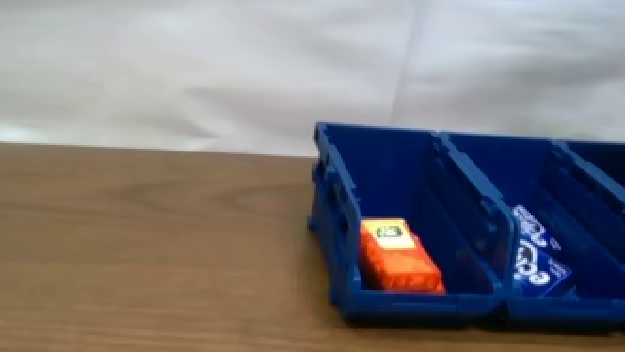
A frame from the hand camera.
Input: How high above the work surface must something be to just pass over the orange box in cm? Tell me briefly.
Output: Its top is 5.1 cm up.
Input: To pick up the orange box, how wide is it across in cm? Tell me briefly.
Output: It measures about 4.3 cm.
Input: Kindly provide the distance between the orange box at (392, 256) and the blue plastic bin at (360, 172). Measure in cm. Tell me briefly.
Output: My estimate is 12.5 cm.
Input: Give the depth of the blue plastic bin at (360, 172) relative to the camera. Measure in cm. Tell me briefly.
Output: Approximately 49.0 cm.
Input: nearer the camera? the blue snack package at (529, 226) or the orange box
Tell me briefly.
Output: The orange box is closer to the camera.
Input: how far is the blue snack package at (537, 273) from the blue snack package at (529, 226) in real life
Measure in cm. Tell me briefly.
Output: My estimate is 5.3 cm.
